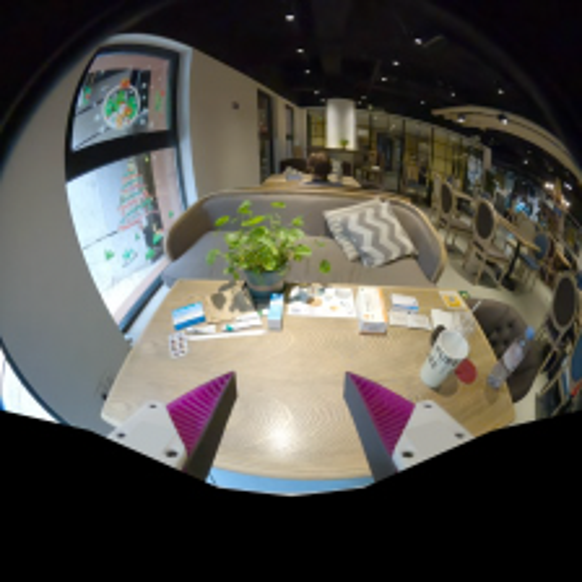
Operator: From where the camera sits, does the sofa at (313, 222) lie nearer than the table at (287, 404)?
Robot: no
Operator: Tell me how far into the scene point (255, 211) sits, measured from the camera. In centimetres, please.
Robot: about 161.4 centimetres
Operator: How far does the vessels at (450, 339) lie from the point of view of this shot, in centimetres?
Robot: about 44.4 centimetres
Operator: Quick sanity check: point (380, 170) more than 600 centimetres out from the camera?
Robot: no
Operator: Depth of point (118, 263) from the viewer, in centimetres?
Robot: about 108.5 centimetres
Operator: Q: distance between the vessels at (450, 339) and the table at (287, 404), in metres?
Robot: about 0.420 metres
